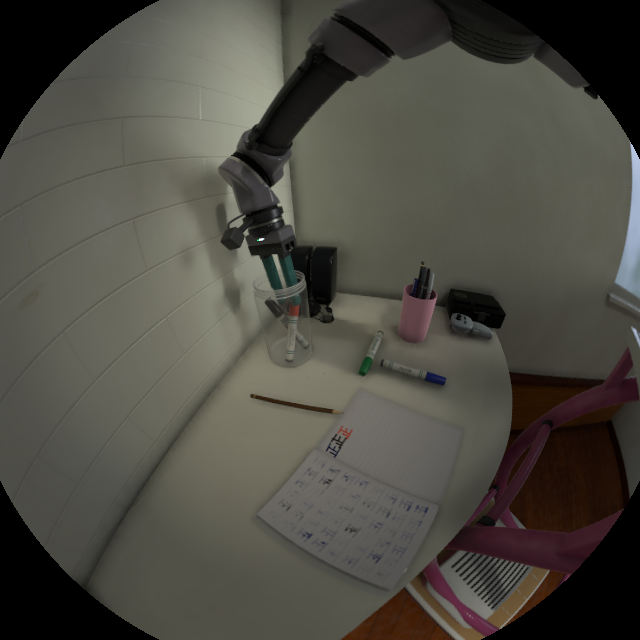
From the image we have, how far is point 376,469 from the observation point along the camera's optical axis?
0.25 meters

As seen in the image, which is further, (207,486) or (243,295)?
(243,295)

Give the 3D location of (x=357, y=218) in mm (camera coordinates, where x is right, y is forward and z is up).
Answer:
(108, 567, 291)

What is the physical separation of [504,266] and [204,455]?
2.845 ft

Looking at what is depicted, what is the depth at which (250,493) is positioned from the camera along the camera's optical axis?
22.9 centimetres

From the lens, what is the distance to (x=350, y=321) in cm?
56.8

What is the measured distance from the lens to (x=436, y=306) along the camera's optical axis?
607 mm

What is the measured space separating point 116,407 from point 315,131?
2.470 feet

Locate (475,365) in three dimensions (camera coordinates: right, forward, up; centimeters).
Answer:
(35.5, 39.6, -10.4)

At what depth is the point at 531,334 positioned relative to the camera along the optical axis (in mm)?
529

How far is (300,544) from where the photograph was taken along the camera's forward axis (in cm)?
16.4

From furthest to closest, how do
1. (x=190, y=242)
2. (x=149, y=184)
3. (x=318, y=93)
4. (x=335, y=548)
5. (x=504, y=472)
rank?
(x=504, y=472) → (x=190, y=242) → (x=149, y=184) → (x=335, y=548) → (x=318, y=93)

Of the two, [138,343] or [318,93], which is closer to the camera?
[318,93]

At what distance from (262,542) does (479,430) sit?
0.38m

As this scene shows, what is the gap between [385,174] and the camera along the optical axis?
468 mm

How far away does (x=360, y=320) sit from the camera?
56.9 centimetres

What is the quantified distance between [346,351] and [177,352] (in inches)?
13.50

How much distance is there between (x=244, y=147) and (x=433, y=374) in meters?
0.49

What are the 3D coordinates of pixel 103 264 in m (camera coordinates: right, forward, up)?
(-0.264, 0.162, 0.068)

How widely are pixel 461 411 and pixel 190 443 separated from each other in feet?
1.61

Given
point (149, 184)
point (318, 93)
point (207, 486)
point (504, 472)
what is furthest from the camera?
point (504, 472)

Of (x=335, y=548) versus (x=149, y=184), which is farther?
(x=149, y=184)

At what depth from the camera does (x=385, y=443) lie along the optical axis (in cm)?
28.8
